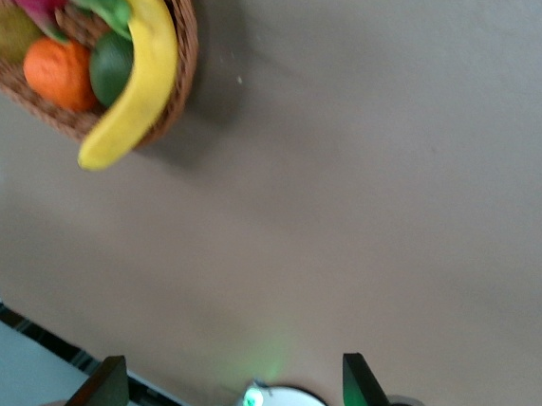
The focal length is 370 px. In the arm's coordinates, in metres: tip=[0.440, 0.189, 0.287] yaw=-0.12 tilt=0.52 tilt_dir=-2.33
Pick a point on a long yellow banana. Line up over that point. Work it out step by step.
Long yellow banana: at (122, 125)
Spot straight below the gripper: (331, 156)
Error right in the image: about -0.183 m
Error up in the image: about 0.046 m
Image right, in the arm's axes = (cos(yaw), sin(yaw)) = (cos(-0.12), sin(-0.12)) = (0.993, -0.120)
Image up, in the arm's axes = (-sin(yaw), cos(yaw)) = (0.120, 0.993)
Move = error right * image right + error up * image up = -0.183 * (0.993, -0.120) + 0.046 * (0.120, 0.993) = (-0.176, 0.068) m
Goal = tip + move = (0.440, 0.189) + (-0.176, 0.068) = (0.264, 0.257) m
Length of the move = sqrt((-0.176)^2 + 0.068^2) = 0.189 m
Lined up already (within 0.02 m)? 0.189 >= 0.02, so no
